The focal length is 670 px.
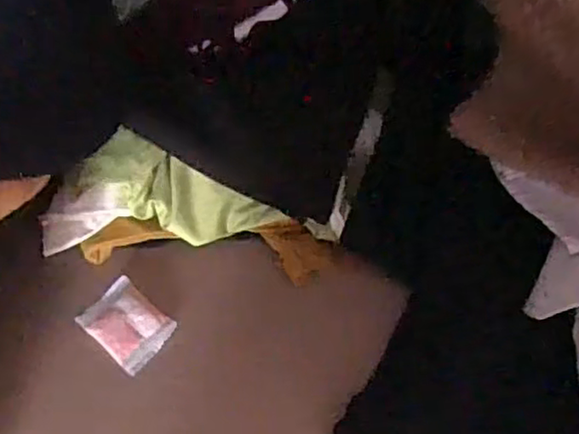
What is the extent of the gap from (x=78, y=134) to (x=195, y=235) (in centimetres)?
10.9

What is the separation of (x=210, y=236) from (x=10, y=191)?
145 mm

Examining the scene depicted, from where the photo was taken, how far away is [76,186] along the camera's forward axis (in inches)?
16.60

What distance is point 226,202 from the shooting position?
40.3 cm

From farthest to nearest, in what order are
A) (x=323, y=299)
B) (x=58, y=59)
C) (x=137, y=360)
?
(x=323, y=299) → (x=137, y=360) → (x=58, y=59)

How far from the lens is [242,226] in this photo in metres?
0.410

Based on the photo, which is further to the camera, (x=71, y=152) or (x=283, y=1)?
(x=283, y=1)

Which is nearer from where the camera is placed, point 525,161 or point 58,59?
point 58,59

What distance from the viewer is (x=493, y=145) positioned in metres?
0.411

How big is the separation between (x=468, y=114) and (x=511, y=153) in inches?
1.42

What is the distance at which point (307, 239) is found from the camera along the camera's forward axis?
1.377ft

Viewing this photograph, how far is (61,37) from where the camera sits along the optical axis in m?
0.304

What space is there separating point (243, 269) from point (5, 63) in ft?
0.659

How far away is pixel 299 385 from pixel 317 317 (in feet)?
0.143

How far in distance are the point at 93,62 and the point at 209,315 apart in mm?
180

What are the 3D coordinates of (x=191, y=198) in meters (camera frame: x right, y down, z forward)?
(-0.059, -0.011, 0.404)

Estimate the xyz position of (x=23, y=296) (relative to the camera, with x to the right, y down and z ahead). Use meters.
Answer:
(-0.162, 0.049, 0.406)

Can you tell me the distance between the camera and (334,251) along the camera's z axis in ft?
1.373

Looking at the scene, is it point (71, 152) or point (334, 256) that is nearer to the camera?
point (71, 152)

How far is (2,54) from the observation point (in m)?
0.280

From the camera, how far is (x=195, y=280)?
43.1 cm

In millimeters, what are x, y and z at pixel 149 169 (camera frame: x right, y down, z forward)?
(-84, -28, 402)

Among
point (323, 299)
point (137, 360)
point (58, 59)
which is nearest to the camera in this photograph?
point (58, 59)
